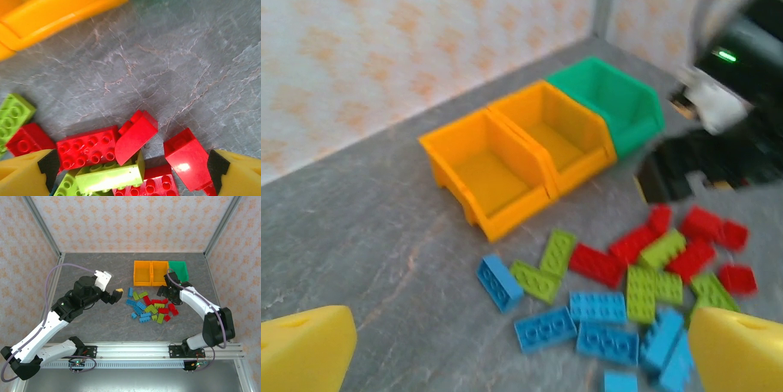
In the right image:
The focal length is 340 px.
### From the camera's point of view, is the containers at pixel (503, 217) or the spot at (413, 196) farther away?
the spot at (413, 196)

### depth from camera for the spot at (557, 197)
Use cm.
approx. 51.7 centimeters

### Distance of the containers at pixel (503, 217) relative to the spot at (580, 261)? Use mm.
approx. 114 millimeters

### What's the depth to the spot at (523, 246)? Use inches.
approx. 18.3 inches

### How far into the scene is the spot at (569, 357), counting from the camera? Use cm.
approx. 37.6 centimeters

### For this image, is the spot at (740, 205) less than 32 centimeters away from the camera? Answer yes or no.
no

